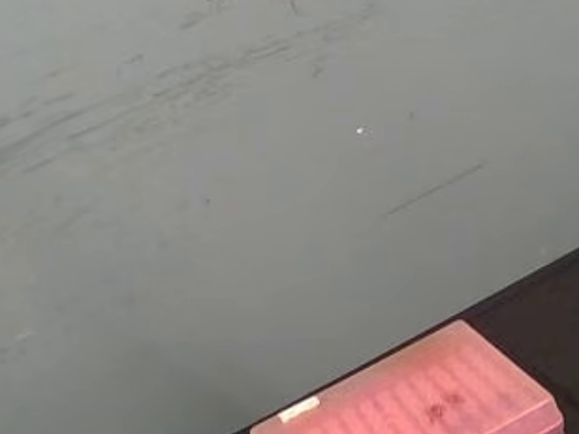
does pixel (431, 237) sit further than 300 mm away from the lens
yes
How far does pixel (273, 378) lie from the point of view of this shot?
about 696 mm
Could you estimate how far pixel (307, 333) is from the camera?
about 693 mm
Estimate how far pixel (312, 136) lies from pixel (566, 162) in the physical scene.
about 260 mm
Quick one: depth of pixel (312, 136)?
about 648 mm
